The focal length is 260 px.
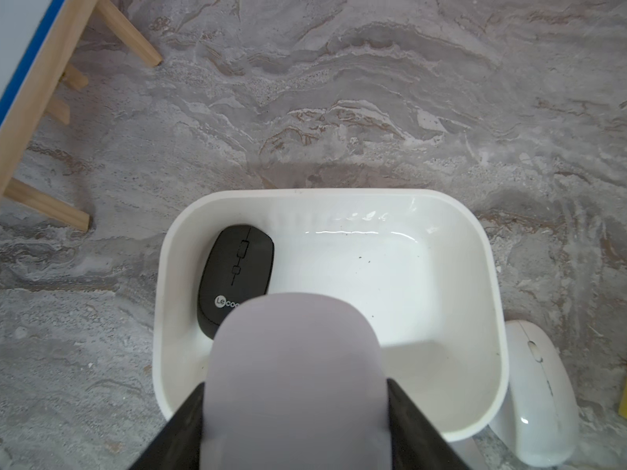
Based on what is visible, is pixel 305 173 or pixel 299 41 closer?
pixel 305 173

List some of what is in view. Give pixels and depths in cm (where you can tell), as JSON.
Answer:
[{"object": "storage box", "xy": [332, 195], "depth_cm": 20.1}, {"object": "pale mouse", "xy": [292, 358]}, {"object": "black mouse", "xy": [237, 273], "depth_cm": 21.4}]

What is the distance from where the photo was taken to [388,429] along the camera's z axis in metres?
0.08

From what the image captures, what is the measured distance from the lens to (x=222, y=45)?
29.0cm

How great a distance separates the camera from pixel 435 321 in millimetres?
251

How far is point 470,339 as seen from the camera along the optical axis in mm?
214

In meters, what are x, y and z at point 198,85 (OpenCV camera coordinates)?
(-0.125, -0.151, 0.278)

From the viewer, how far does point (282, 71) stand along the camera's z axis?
0.953ft

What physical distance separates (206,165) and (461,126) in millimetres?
274

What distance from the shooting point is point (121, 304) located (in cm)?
22.9

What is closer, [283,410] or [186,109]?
[283,410]

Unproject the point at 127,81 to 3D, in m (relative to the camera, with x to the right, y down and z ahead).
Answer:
(-0.199, -0.154, 0.271)

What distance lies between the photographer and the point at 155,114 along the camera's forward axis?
267mm

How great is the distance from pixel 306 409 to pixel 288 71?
1.005 feet

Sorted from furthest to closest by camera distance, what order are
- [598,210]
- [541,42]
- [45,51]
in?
1. [541,42]
2. [598,210]
3. [45,51]

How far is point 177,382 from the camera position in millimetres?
176

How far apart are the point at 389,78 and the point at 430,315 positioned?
0.24 m
